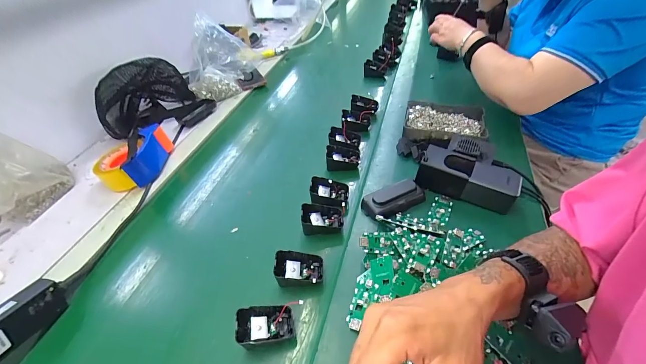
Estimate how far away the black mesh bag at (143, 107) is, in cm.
76.7
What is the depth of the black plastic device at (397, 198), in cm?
51.7
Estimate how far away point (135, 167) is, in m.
0.602
